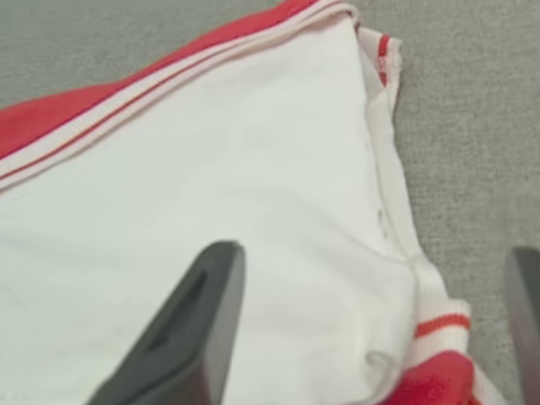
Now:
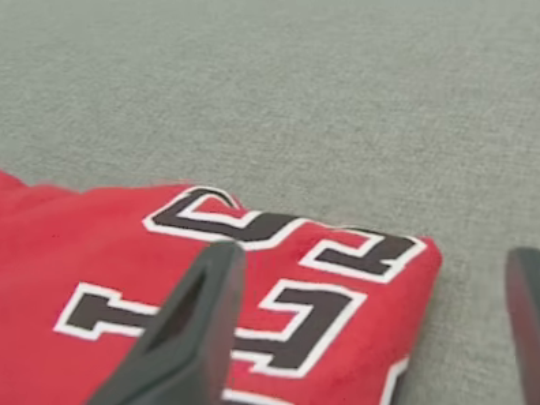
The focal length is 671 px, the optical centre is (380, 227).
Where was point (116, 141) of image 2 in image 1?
out of view
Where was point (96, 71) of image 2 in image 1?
out of view
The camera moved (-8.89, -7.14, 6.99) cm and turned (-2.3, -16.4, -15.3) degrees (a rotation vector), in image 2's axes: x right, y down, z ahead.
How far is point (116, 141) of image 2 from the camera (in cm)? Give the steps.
Match in image 1: out of view, so can't triangulate
Estimated depth ≈ 29.1 cm
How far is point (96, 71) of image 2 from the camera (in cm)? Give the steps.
Match in image 1: out of view, so can't triangulate
Estimated depth ≈ 35.6 cm
